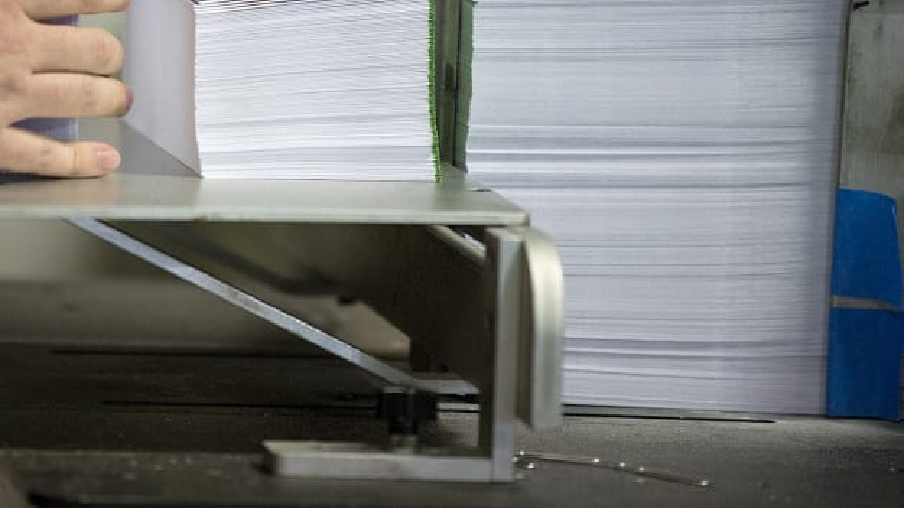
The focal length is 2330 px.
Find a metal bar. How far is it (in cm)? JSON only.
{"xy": [264, 311], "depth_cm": 106.1}
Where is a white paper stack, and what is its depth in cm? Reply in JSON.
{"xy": [669, 147], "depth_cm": 110.0}
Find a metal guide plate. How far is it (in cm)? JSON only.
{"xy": [162, 195], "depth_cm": 101.9}
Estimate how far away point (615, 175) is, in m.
1.102
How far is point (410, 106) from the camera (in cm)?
107.2
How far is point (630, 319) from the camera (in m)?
1.107
